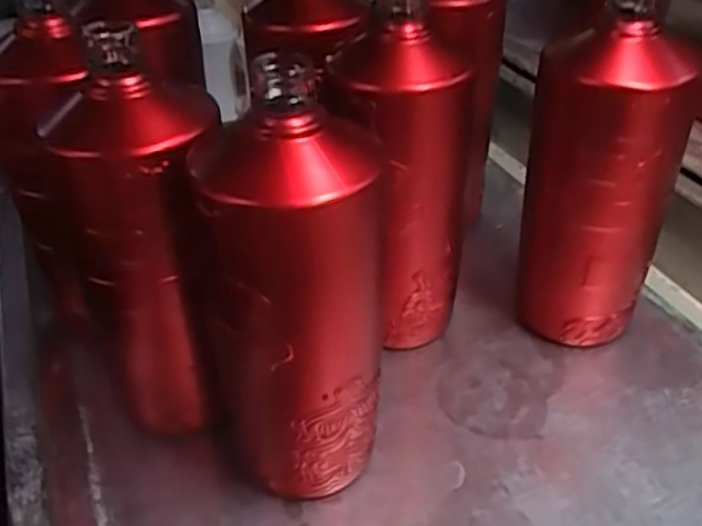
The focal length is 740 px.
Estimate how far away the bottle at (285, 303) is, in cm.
32.7
